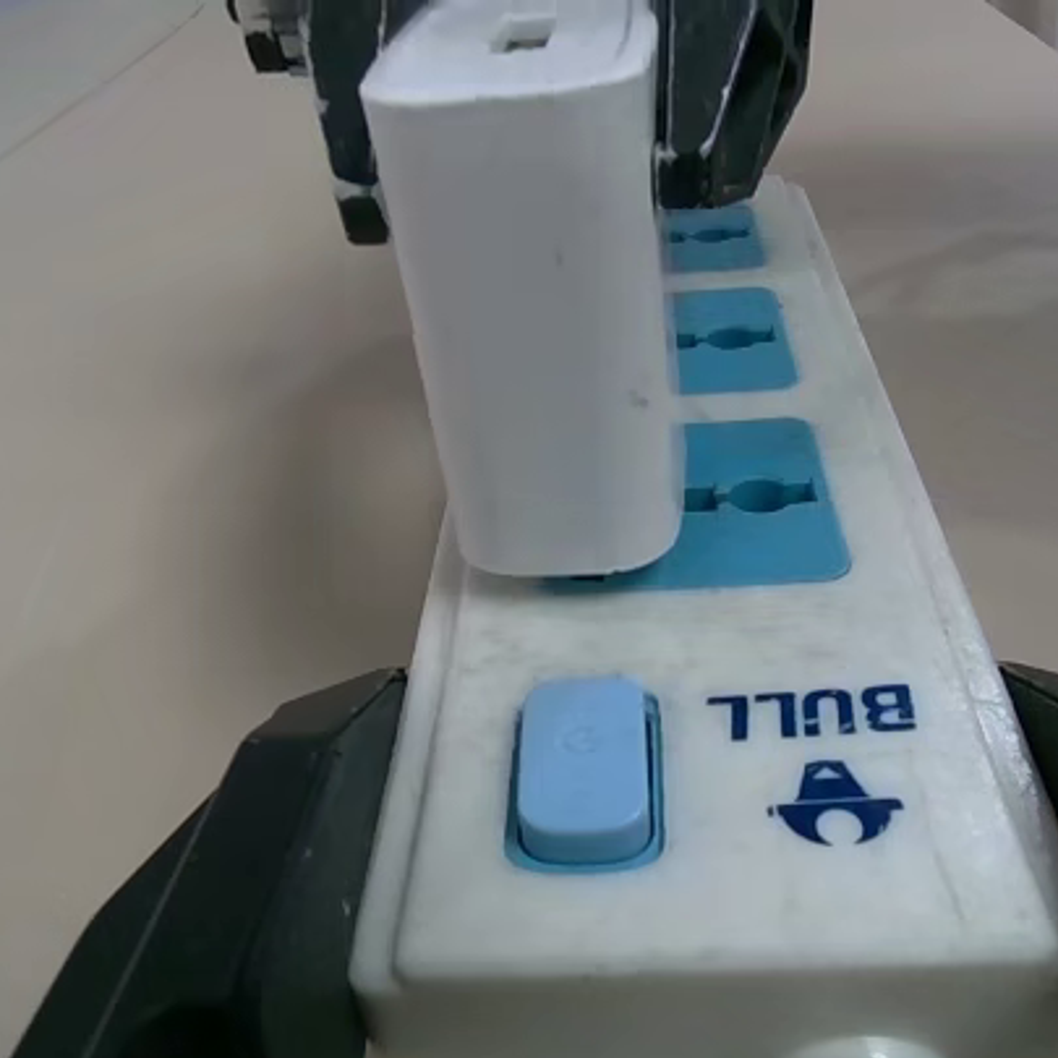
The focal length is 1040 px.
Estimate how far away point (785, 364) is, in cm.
13.9
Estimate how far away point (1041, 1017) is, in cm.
7.7
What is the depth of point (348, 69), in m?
0.085
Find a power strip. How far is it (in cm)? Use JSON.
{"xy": [860, 920], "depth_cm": 7.6}
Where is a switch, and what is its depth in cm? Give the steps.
Position in the image: (586, 737)
Edges: (518, 771), (651, 771)
Apparent size = 651 - 518 = 133 px
Actual size: about 1.1 cm
Distance = focal length * actual size / apparent size = 1040 * 1.1 / 133 = 8.6 cm
